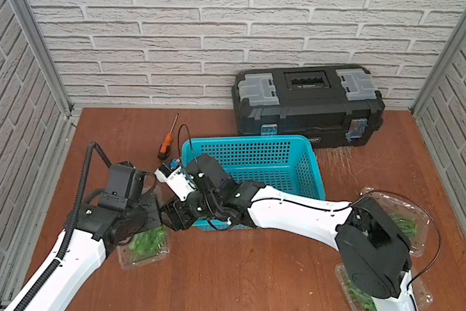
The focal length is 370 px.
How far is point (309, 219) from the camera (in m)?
0.569
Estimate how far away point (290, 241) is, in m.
0.939
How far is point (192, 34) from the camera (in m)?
1.066
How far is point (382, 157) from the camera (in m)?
1.119
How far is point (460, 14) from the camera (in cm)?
100.5
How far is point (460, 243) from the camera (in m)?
0.937
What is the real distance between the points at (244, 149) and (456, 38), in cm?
67.0
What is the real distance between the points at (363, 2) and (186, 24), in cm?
48.7
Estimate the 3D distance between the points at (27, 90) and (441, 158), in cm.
125.6
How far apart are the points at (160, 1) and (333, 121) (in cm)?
57.4
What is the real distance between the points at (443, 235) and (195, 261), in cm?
64.3
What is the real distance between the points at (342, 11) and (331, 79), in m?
0.186
